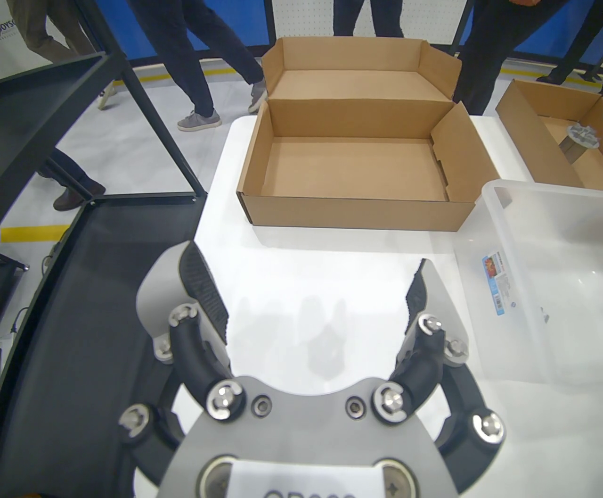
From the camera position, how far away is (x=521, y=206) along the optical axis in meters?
0.246

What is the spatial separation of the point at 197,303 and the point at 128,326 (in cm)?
49.9

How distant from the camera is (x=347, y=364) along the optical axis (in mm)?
237

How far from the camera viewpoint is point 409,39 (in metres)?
0.454

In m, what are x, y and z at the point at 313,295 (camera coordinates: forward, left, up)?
(0.272, -0.017, -0.054)

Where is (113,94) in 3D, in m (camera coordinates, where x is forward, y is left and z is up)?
(1.746, 1.546, 1.304)

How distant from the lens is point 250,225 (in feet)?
1.059

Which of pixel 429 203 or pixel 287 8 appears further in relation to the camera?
pixel 287 8

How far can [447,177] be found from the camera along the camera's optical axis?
1.121 feet

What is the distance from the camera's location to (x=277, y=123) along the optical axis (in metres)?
0.388

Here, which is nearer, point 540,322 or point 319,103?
point 540,322

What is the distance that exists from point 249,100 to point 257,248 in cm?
161.7

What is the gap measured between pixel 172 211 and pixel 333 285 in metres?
0.528

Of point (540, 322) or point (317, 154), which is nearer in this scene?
point (540, 322)

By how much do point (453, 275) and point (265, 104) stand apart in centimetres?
37.4

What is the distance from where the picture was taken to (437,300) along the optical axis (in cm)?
9.4

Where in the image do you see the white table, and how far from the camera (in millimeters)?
(358,245), 300 millimeters

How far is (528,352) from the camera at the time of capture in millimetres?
166
